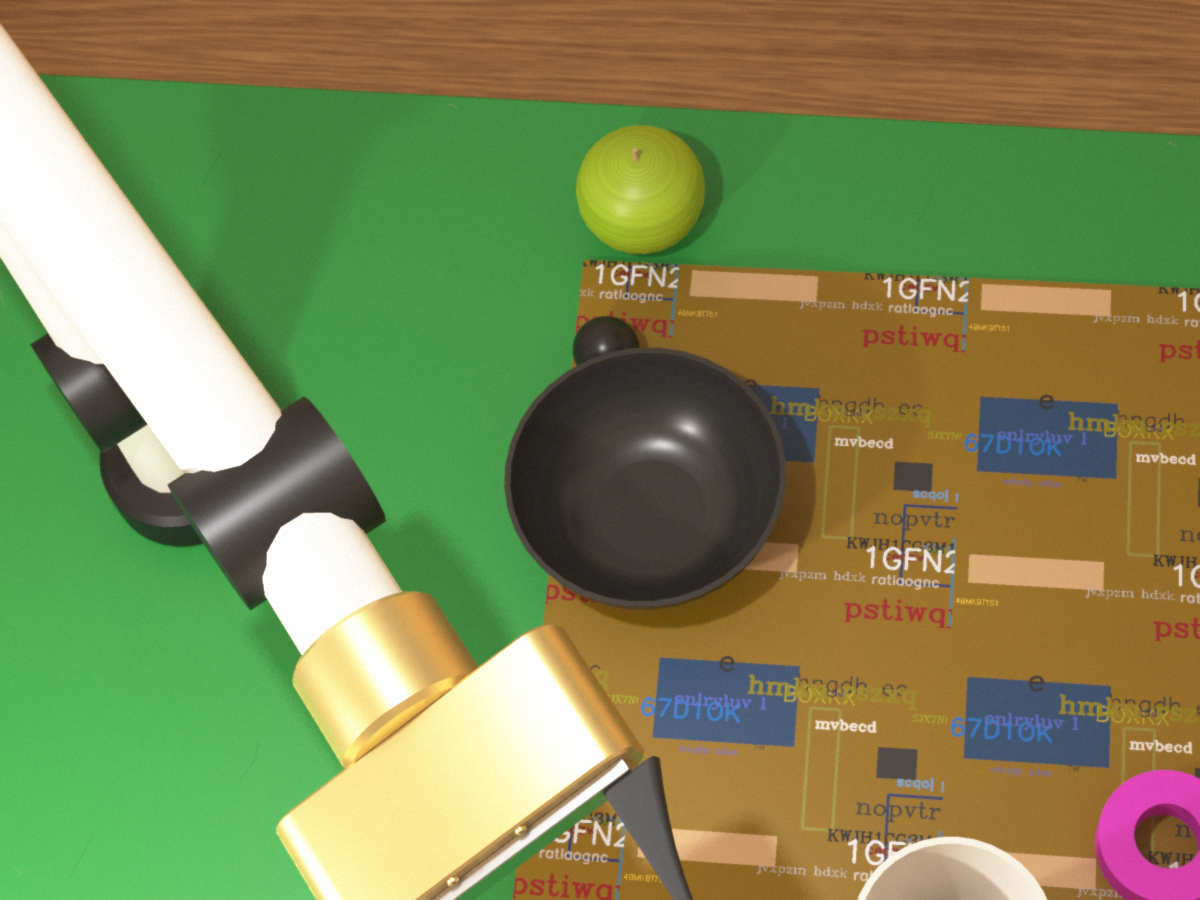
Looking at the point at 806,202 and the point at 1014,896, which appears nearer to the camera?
the point at 1014,896

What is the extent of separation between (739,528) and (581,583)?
0.284 feet

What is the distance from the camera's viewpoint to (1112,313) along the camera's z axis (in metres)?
1.46

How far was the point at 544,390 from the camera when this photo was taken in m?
1.42

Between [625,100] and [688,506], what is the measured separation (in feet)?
3.02

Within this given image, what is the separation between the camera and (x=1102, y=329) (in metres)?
1.46

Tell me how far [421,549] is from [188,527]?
120 millimetres

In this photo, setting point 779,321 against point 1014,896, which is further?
point 779,321

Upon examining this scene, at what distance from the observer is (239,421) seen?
1.14 metres

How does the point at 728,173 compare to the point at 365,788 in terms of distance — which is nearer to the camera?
the point at 365,788

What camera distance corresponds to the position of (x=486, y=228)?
1515mm

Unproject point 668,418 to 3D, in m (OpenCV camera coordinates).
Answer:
(0.036, -0.016, 1.443)

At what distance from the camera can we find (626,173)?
4.750 feet

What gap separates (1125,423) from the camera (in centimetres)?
143.5

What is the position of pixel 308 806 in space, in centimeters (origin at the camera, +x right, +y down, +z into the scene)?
(-11.6, 14.2, 110.9)

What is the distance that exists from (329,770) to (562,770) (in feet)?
1.13

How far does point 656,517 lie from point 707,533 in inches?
1.10

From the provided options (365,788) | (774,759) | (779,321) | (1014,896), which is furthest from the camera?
(779,321)

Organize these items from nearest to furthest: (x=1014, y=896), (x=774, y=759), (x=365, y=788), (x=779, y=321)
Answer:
(x=365, y=788) < (x=1014, y=896) < (x=774, y=759) < (x=779, y=321)

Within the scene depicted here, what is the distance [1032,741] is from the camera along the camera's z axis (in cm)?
137.0

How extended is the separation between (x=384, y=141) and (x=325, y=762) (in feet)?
1.18

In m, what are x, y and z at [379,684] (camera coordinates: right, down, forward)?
(-0.087, 0.092, 1.093)

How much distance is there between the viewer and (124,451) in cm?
139.3
